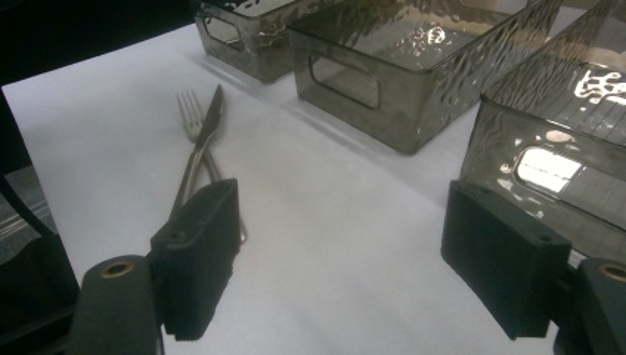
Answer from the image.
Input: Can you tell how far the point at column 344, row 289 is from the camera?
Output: Somewhere near 194 mm.
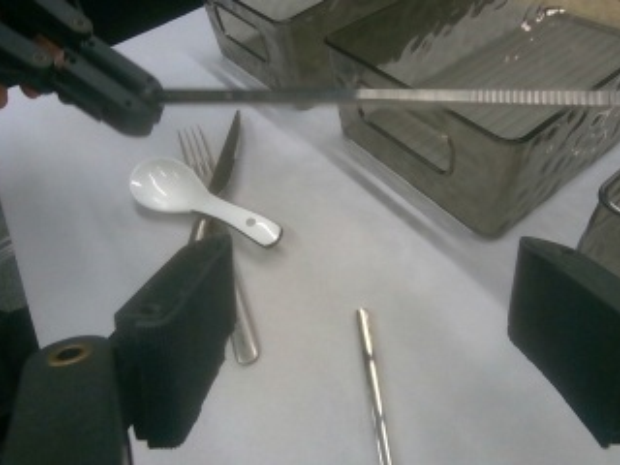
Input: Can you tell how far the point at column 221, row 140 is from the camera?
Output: Somewhere near 351 mm.
